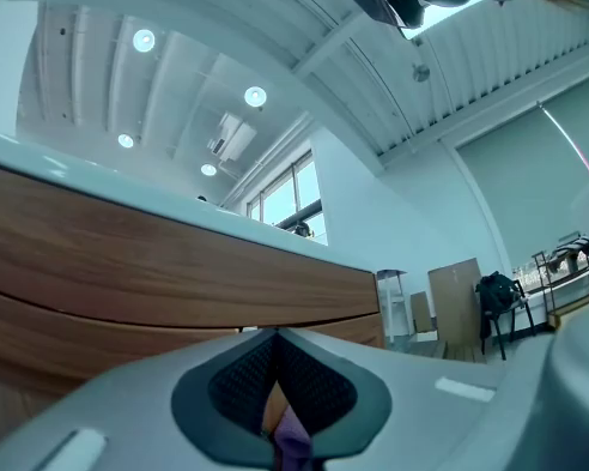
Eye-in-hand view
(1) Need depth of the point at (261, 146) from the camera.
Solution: I'd say 5.76m.
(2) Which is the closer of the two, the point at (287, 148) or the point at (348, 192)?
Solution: The point at (348, 192) is the nearer one.
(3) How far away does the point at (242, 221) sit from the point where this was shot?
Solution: Around 0.16m.
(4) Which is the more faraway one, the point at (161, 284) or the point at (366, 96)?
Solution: The point at (366, 96) lies farther out.
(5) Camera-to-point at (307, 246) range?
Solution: Roughly 0.22m from the viewpoint.
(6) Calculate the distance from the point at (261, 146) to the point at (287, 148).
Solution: The distance is about 1.17m.
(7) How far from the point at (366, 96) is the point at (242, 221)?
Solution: They're about 2.65m apart.
